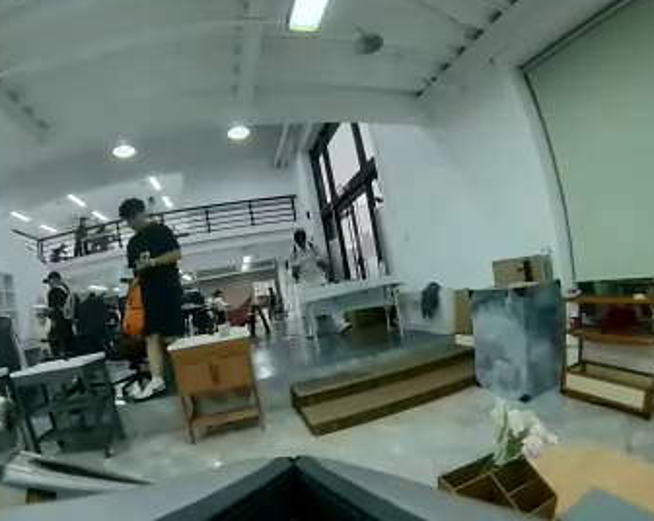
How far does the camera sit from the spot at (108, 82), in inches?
Looks like 68.3 inches.
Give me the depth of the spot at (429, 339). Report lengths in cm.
About 282.2 centimetres from the camera.
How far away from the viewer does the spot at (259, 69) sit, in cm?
Around 215.2 centimetres.
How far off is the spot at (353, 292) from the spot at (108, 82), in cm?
Roughly 298.9 centimetres.
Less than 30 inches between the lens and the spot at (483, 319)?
no
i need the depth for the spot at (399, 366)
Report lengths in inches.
Looks like 91.9 inches.
